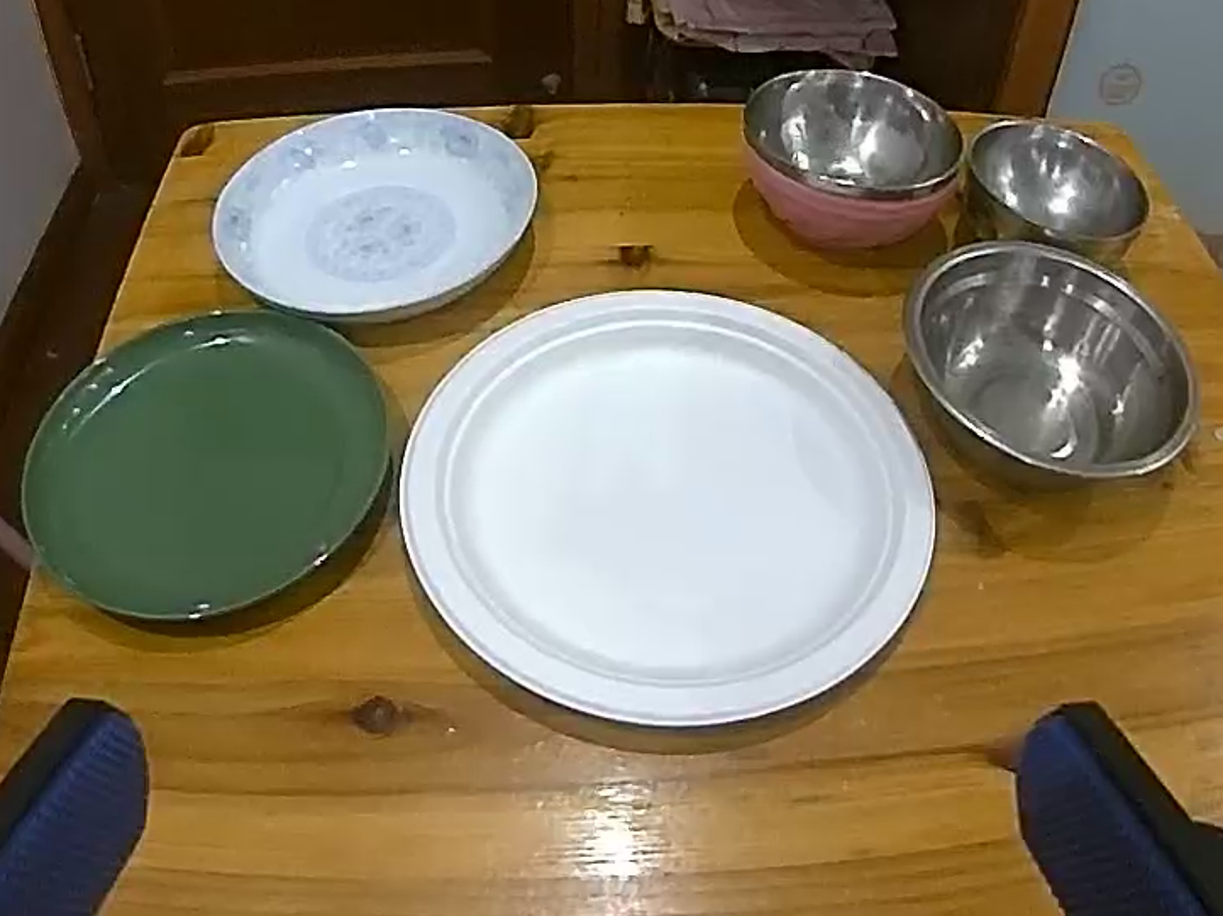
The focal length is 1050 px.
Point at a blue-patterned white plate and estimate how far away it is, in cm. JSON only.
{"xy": [373, 212], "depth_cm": 56.0}
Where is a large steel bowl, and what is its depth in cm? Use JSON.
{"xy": [1051, 361], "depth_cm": 47.9}
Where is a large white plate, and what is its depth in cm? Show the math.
Position in the image: (666, 505)
Edges: (398, 511), (935, 511)
Apparent size = 935 - 398 = 537 px
Physical size ≈ 22.1 cm
Depth = focal length · physical size / apparent size = 1050 · 22.1 / 537 = 43.2 cm
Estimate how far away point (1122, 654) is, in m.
0.385
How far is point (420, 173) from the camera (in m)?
0.575
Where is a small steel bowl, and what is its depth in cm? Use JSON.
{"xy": [1056, 183], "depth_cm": 52.9}
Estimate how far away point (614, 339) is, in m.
0.485
